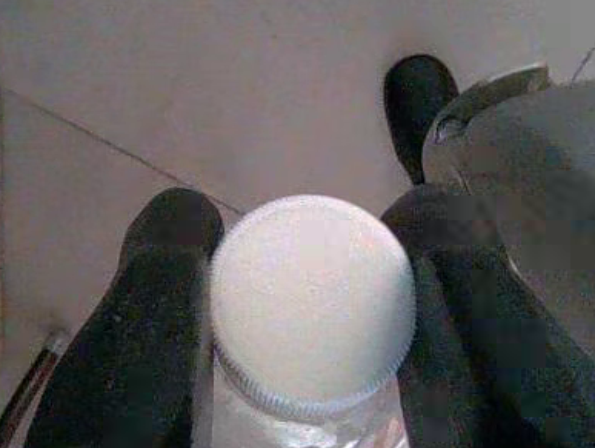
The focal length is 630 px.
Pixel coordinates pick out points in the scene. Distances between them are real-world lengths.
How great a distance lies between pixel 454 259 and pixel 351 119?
0.547 m

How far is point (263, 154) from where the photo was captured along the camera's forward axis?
0.635 metres

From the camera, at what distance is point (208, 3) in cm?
60.0

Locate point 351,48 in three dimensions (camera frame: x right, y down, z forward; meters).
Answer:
(0.051, -0.169, 0.598)

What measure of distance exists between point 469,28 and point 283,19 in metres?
0.174

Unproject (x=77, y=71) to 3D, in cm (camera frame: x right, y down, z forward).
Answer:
(-23.0, -16.0, 63.6)

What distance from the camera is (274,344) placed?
0.259ft

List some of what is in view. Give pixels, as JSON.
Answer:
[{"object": "clear bottle", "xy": [308, 356]}]

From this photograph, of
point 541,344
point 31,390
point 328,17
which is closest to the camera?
point 541,344

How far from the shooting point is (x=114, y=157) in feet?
2.156

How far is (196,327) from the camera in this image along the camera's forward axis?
68 mm

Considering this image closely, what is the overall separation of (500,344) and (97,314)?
0.144 feet

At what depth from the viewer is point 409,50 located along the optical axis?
0.594 metres

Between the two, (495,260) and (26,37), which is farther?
(26,37)

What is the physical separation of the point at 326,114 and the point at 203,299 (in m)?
0.556

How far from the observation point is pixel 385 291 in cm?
8.1

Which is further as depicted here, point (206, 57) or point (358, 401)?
point (206, 57)

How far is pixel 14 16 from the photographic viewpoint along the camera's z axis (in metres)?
0.628
